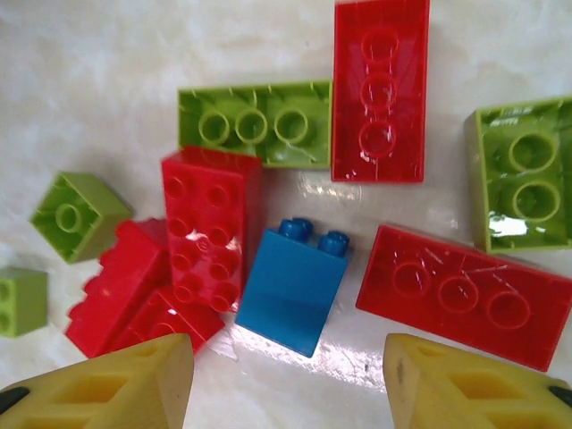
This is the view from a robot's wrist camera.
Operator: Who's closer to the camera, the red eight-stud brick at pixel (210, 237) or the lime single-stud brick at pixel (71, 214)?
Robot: The red eight-stud brick
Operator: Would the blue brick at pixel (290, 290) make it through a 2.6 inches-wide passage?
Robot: Yes
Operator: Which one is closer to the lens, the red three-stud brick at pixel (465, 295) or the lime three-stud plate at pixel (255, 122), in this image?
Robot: The red three-stud brick
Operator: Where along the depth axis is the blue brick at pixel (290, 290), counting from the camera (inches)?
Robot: Around 5.0 inches
